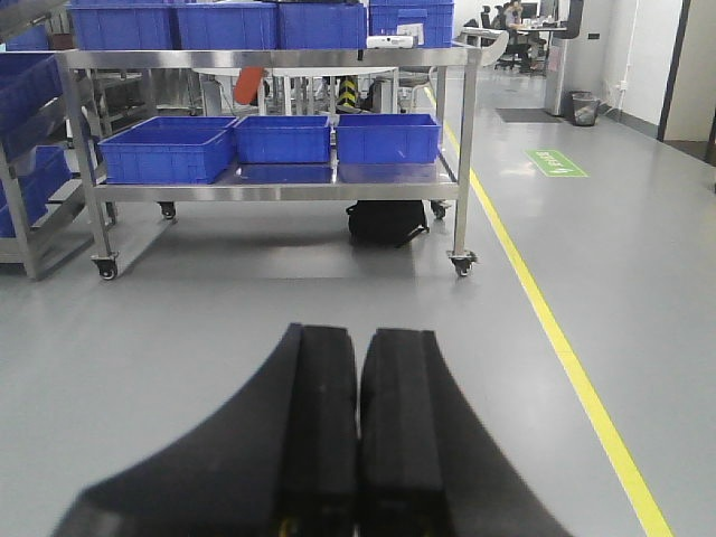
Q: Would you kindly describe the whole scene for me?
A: This looks like an indoor workspace with a smooth grey floor and a yellow line running along the right side. Wheeled metal shelving holding blue bins stands across the back and left, with a dark bag on the floor beneath it. Two dark gripper fingers reach in from the bottom of the view.
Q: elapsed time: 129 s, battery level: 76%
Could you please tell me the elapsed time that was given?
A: 129 s
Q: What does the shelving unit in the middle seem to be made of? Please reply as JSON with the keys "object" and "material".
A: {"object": "shelving unit", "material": "metal"}
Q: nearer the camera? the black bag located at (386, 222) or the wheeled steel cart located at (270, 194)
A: That's the wheeled steel cart.
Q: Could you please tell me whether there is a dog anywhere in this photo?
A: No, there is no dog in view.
